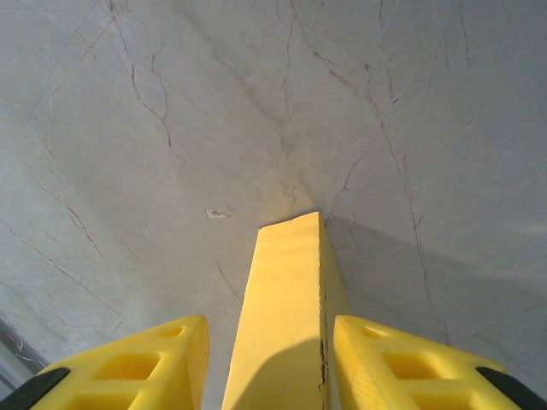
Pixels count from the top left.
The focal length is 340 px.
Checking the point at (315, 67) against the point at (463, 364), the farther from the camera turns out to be the point at (315, 67).
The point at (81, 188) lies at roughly 0.155 meters from the camera.
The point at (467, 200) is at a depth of 0.144 meters.
